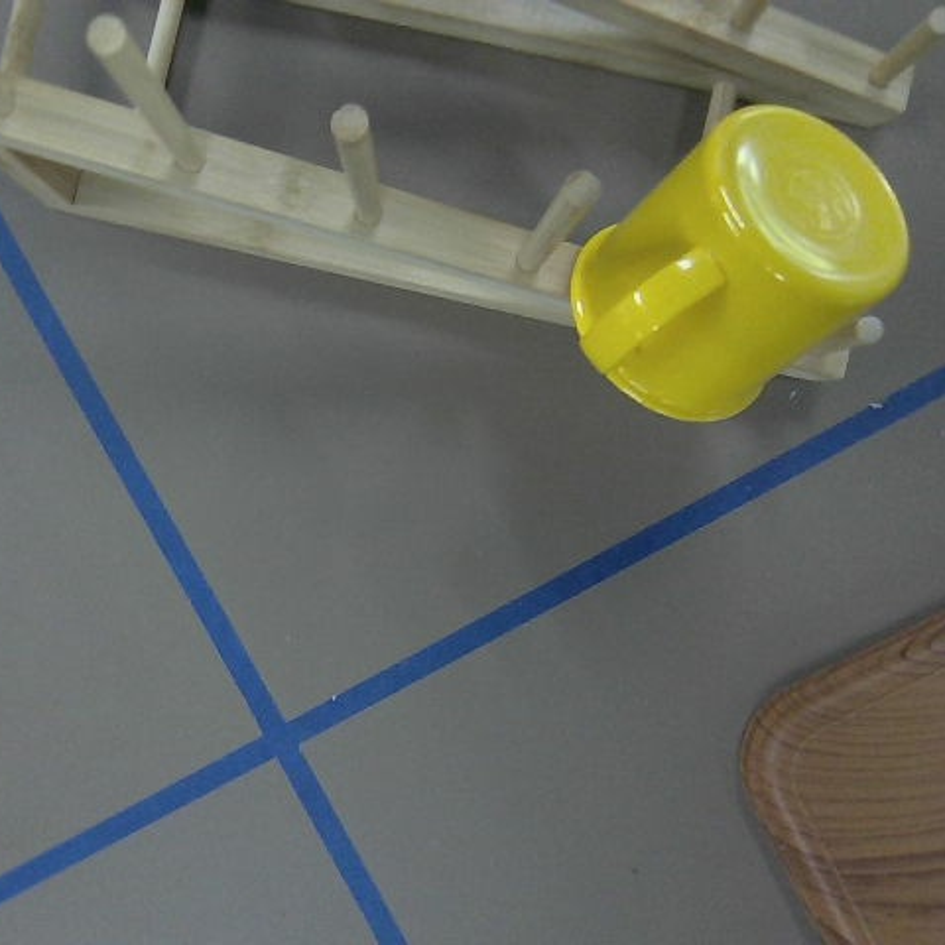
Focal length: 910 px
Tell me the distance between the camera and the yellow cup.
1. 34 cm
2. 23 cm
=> 2.
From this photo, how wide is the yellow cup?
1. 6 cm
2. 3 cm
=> 1.
